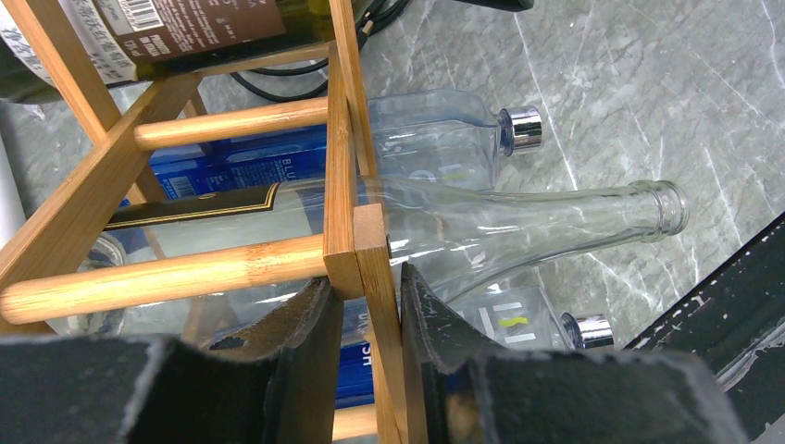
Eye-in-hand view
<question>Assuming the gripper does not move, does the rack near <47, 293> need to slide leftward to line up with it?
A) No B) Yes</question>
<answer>A</answer>
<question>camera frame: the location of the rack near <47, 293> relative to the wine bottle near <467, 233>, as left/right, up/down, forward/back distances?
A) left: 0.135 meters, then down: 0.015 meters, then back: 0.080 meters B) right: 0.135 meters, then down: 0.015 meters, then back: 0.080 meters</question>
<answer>A</answer>
